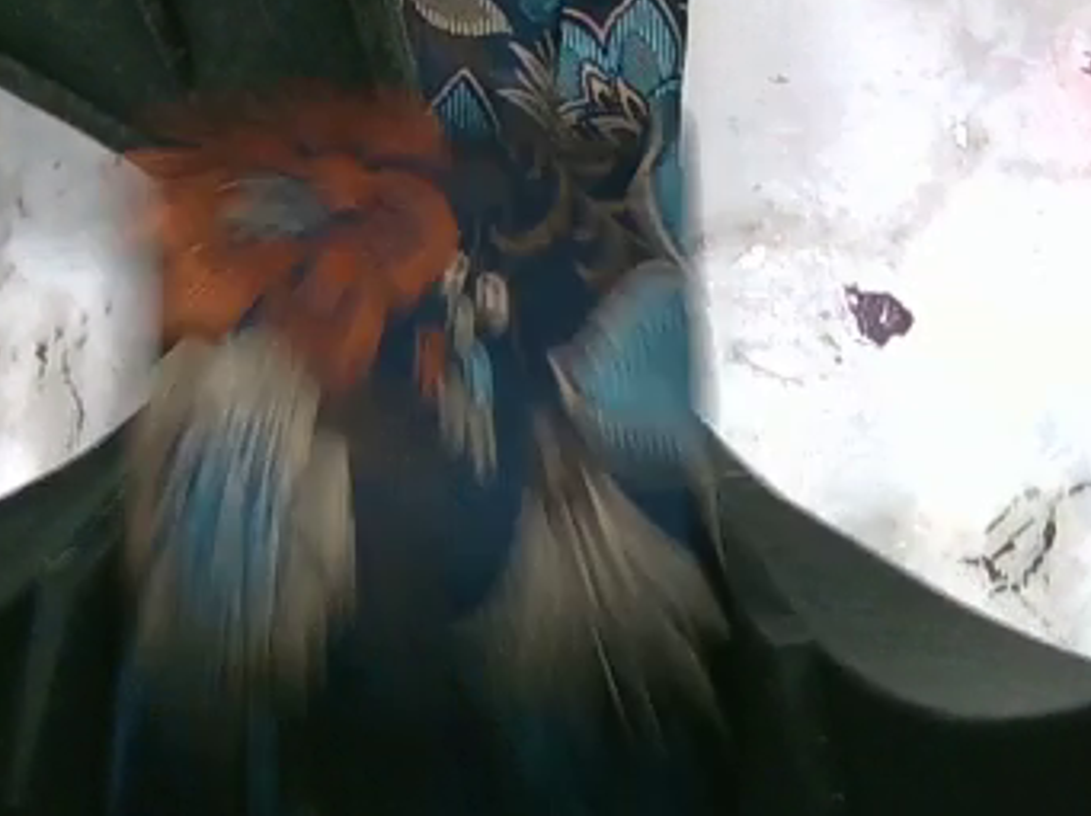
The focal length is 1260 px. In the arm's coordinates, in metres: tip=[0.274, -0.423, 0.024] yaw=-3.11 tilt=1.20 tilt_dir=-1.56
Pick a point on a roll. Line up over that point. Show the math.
Roll: at (388, 449)
Going straight down, the gripper lands at: (438, 429)
Error right in the picture ≈ -0.003 m
Error up in the picture ≈ -0.011 m
Picture right, in the arm's axes = (cos(yaw), sin(yaw)) = (cos(-3.11), sin(-3.11)) = (-1.000, -0.032)
Picture up, in the arm's axes = (-sin(yaw), cos(yaw)) = (0.032, -1.000)
Move = error right × picture right + error up × picture up = -0.003 × (-1.000, -0.032) + (-0.011) × (0.032, -1.000) = (0.003, 0.011) m
Goal = tip + move = (0.274, -0.423) + (0.003, 0.011) = (0.277, -0.412) m
Distance to move = √(0.003² + 0.011²) = 0.011 m
Already lined up (within 0.02 m)? 0.011 < 0.02, so yes
